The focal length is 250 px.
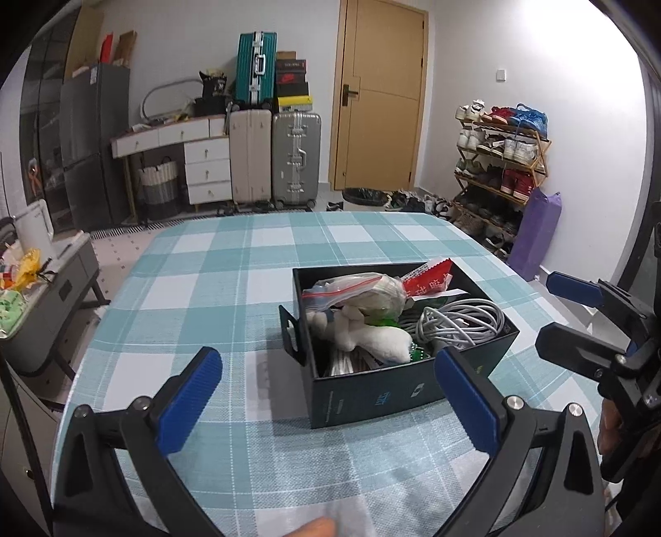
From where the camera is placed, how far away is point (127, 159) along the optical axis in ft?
4.493

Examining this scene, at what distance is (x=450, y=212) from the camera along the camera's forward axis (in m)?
1.808

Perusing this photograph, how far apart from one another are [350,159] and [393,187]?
0.568 meters

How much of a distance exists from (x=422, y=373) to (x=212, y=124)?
189.2 centimetres

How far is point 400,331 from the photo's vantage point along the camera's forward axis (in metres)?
0.196

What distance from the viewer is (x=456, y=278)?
25.1cm

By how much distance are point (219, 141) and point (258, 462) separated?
1852 mm

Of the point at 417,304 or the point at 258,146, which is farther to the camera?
the point at 258,146

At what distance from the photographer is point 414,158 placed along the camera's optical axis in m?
2.343

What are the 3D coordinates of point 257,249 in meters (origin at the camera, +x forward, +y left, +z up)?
(0.403, 0.117, 0.041)

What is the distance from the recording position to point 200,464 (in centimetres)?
12.9

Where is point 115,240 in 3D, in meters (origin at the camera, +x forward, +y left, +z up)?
(1.363, 1.574, 0.255)

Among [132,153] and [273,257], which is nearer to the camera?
[273,257]

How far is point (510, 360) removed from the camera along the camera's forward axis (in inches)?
8.96

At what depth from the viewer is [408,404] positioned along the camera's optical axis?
179 mm

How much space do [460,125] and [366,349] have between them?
7.543 feet

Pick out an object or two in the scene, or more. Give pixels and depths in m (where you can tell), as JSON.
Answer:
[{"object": "clear zip bag", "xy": [355, 289]}, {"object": "black open-topped box", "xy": [397, 393], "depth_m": 0.160}, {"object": "coiled grey cable", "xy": [463, 320]}, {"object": "white plush toy", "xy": [372, 335], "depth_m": 0.193}]

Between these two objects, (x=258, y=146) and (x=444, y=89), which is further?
(x=444, y=89)
